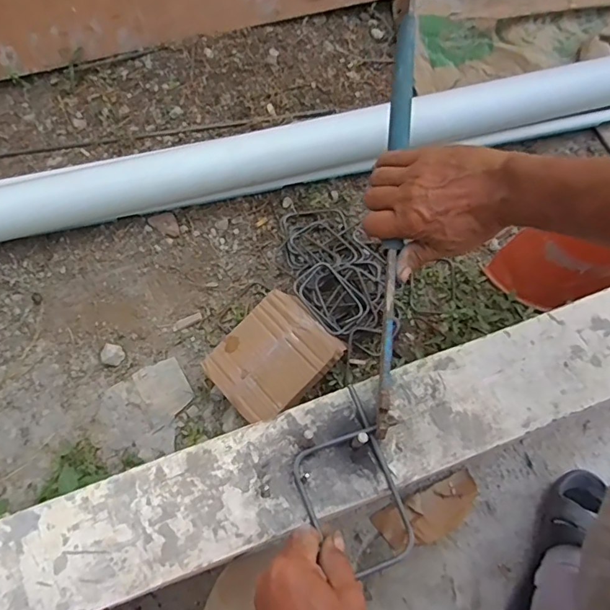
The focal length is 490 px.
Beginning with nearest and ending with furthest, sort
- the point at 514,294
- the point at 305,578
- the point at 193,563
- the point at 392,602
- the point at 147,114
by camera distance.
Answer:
the point at 305,578 < the point at 193,563 < the point at 392,602 < the point at 514,294 < the point at 147,114

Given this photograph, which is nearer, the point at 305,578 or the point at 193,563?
the point at 305,578

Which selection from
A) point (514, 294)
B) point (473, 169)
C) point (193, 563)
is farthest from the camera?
point (514, 294)

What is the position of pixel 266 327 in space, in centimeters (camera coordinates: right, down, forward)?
(-5.7, 3.3, 72.1)

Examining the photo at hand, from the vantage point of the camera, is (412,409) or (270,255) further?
(270,255)

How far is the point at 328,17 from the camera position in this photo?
3.561 ft

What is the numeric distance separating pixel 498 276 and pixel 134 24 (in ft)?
2.779

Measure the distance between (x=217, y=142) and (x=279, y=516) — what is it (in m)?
0.661

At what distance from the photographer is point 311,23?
1.077 meters

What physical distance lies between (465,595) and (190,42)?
1.114 meters

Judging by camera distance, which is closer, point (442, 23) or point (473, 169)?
point (473, 169)

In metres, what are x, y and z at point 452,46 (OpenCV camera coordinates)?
(0.302, -0.535, 1.041)

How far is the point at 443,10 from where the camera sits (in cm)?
113.8

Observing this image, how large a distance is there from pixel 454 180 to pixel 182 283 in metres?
0.533

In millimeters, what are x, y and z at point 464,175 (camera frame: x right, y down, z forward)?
(140, -115, 447)

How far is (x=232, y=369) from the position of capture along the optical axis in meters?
0.717

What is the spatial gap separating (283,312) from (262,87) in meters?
0.529

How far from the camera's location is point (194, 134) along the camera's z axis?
0.961 meters

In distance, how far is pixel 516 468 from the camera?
2.725 feet

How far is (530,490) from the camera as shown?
2.697ft

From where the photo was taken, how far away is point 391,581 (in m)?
0.744

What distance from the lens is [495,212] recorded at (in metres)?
0.431

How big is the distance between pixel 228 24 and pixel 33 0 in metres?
0.373
